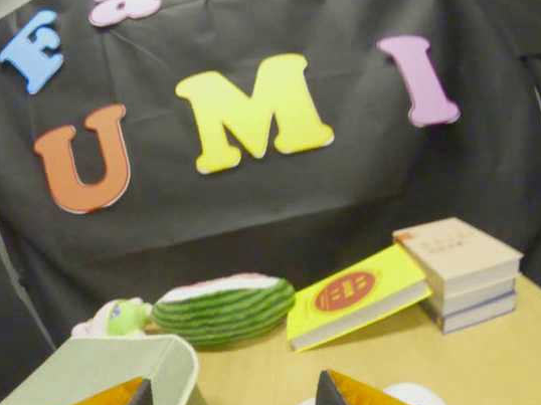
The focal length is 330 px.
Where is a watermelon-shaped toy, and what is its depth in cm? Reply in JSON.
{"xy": [224, 308], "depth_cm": 59.6}
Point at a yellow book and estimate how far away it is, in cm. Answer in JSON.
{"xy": [353, 293], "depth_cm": 57.0}
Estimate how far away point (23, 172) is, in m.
0.864
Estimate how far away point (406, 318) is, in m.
0.557
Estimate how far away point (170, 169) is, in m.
0.816
